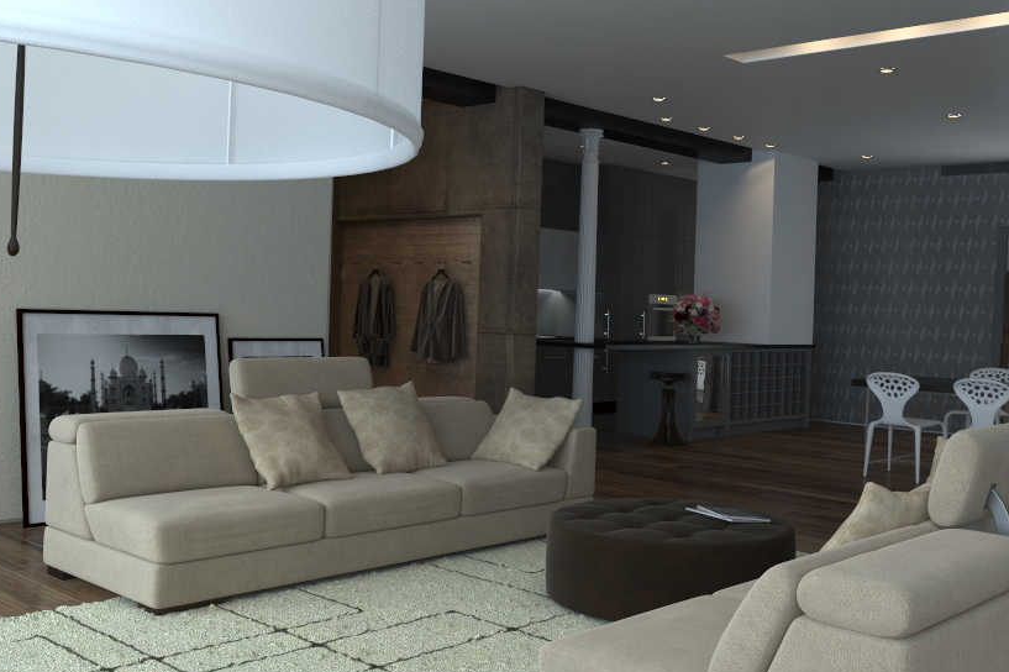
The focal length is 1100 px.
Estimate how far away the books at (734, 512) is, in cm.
473.2
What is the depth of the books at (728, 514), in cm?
472.5
